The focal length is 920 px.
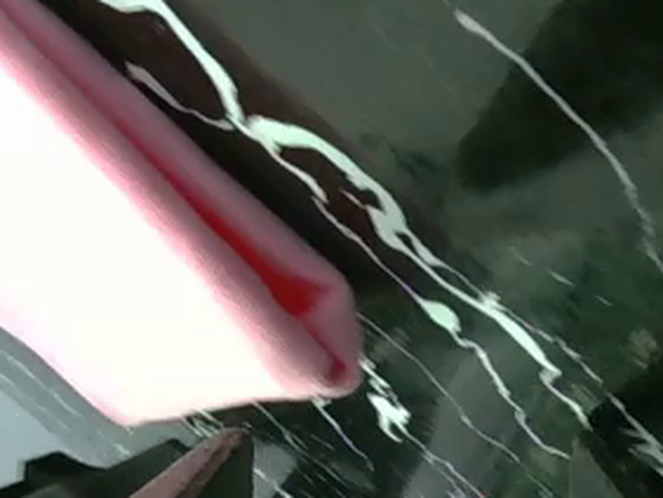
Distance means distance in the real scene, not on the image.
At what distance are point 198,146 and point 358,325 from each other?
40 millimetres

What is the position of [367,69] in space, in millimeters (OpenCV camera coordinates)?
(4, -21, 110)

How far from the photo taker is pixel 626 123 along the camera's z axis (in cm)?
8.8

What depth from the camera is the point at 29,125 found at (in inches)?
6.27

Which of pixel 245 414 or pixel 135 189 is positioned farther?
pixel 245 414

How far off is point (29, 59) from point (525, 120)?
83 mm

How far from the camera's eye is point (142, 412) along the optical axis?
0.976 feet

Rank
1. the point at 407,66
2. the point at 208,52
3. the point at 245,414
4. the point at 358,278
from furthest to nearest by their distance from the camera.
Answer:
the point at 245,414 → the point at 358,278 → the point at 208,52 → the point at 407,66

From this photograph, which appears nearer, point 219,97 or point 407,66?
point 407,66

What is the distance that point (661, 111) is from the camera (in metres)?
0.084

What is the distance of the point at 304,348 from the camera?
149 mm

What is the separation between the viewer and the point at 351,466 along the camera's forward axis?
250mm

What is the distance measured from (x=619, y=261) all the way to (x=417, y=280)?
0.139 ft

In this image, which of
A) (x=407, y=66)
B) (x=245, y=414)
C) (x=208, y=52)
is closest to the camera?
(x=407, y=66)

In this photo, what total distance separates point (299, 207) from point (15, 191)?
7.6cm

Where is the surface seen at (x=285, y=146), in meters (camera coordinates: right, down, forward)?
(-0.006, -0.015, 0.137)

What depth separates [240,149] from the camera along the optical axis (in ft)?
0.484

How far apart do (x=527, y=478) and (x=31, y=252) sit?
12.9cm

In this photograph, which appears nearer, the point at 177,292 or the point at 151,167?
the point at 151,167

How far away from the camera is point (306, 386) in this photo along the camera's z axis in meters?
0.154

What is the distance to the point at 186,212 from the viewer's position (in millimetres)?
147

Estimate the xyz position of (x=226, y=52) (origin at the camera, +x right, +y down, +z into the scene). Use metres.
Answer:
(-0.014, -0.026, 0.129)

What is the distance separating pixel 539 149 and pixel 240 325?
69 mm
